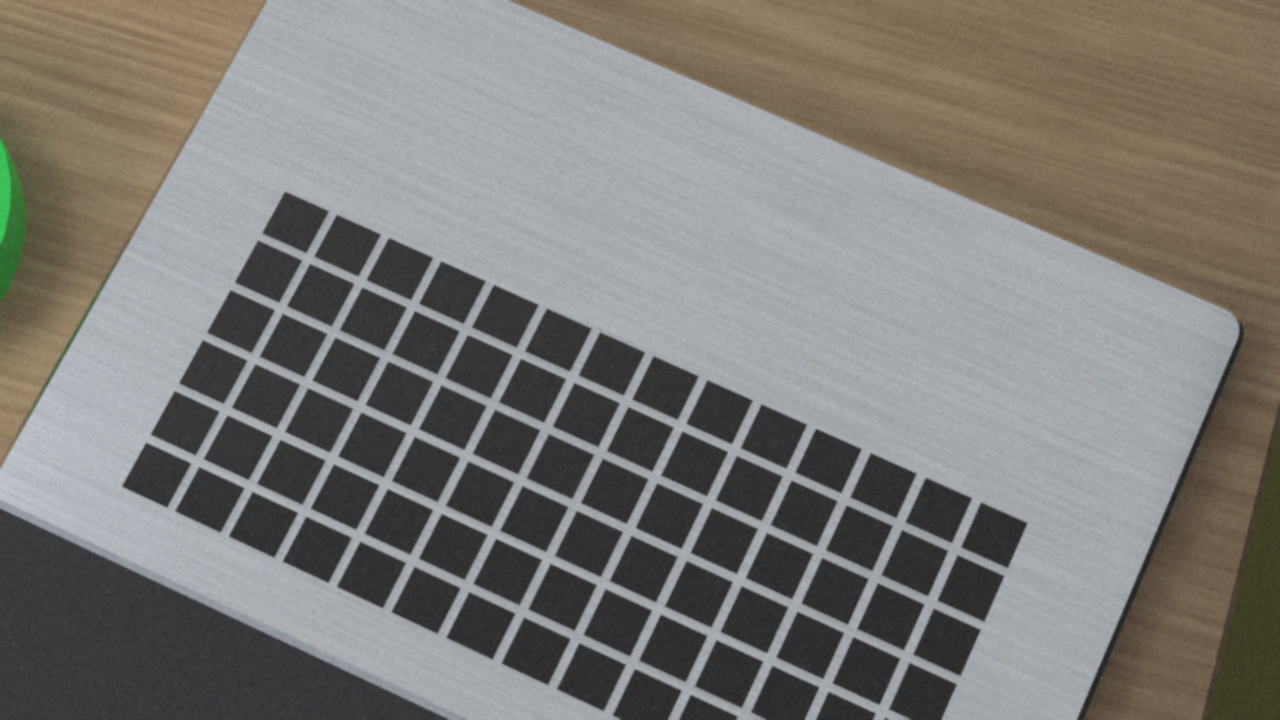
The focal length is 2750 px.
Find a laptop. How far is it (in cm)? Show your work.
Pixel: (580, 410)
Endpoints: (58, 360), (1234, 360)
Apparent span = 1234 - 58 = 1176 px
Physical span: about 37.7 cm
Distance = focal length * physical span / apparent span = 2750 * 37.7 / 1176 = 88.2 cm
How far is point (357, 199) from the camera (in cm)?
90.1
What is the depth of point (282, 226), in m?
0.897
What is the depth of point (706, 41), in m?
0.934
